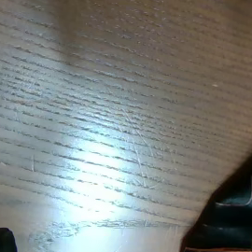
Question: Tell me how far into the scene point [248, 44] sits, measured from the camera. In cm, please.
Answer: Somewhere near 15.0 cm.

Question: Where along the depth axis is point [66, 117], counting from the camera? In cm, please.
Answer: Estimated at 16.3 cm.

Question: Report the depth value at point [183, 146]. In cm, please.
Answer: 17.5 cm from the camera.

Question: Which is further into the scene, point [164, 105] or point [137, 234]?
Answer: Point [137, 234] is farther.

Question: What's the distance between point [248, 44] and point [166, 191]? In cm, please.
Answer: roughly 9.7 cm

